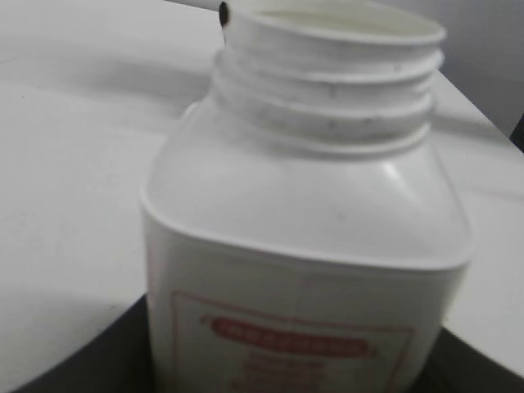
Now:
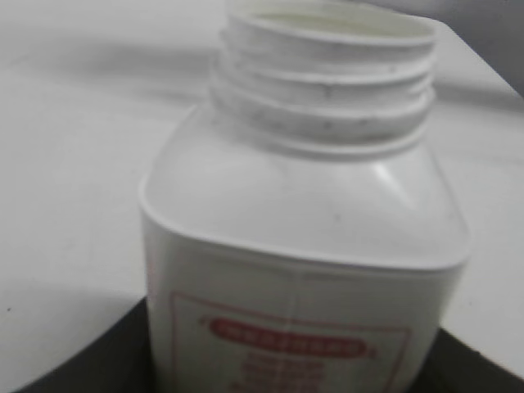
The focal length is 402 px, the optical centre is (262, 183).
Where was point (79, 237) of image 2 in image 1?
[52, 241]
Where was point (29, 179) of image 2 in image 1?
[2, 179]
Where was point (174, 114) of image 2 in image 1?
[160, 124]
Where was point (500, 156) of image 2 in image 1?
[480, 183]
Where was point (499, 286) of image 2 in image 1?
[483, 308]
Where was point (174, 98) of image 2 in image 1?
[160, 109]
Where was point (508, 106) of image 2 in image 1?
[486, 137]
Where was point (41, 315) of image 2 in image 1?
[6, 320]
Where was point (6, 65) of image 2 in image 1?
out of view
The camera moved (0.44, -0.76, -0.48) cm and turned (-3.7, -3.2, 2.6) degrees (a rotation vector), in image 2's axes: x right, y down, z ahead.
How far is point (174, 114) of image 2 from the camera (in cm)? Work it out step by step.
In image 1: (160, 124)
Lens distortion: small
Without the rotation = (160, 124) rotated by (3.7, 3.2, -2.6) degrees = (179, 102)
Disparity in y = 102 − 114 = -12 px
Pixels from centre = 102 − 183 = -81 px
Depth = (focal length × move down − pixels from centre × move ahead) ÷ disparity = (402 × (-0.76) − (-81) × (-0.48)) ÷ (-12) = (-305.52 − 38.88) ÷ (-12) = -344.4 ÷ (-12) = 28.7 cm
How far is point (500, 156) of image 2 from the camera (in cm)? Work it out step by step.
In image 1: (480, 183)
Lens distortion: small
Without the rotation = (480, 183) rotated by (3.7, 3.2, -2.6) degrees = (510, 146)
Disparity in x = 510 − 500 = 10 px
Pixels from centre = 510 − 262 = 248 px
Depth = (focal length × move right − pixels from centre × move ahead) ÷ disparity = (402 × 0.44 − 248 × (-0.48)) ÷ 10 = (176.88 − (-119.04)) ÷ 10 = 295.92 ÷ 10 = 29.6 cm
